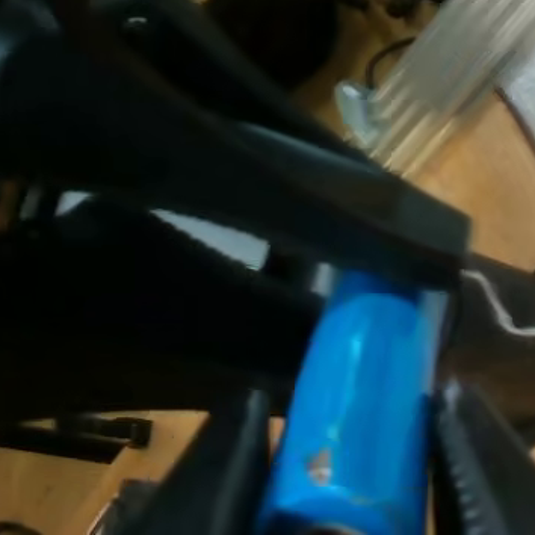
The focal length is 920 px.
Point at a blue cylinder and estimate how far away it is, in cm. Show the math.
Location: (355, 414)
Opposite edges: (291, 401), (427, 416)
Apparent size = √((427 − 291)² + (416 − 401)²) = 137 px
Actual size ≈ 1.5 cm
Depth = focal length × actual size ÷ apparent size = 920 × 1.5 ÷ 137 = 10.1 cm
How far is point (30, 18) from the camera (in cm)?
12.9
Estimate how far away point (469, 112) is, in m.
0.558
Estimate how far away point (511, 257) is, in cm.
49.3
